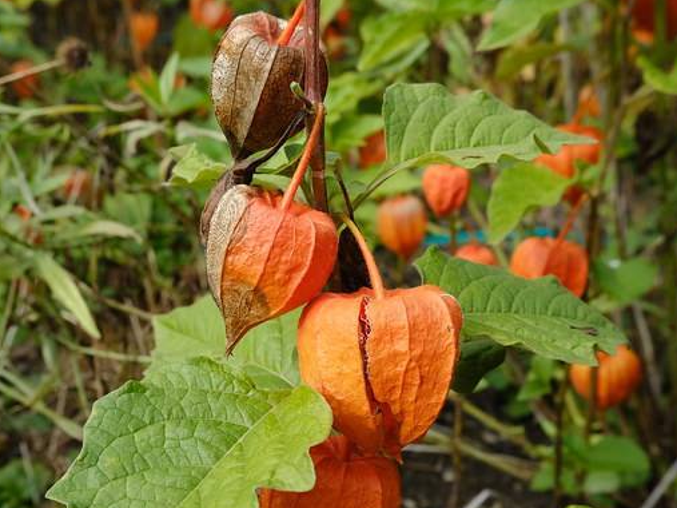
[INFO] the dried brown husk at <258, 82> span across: 0.031m
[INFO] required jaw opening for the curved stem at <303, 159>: 0.003m
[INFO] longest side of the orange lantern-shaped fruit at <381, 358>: 0.062m
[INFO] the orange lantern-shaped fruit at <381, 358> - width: 0.042m
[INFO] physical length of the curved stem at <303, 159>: 0.029m
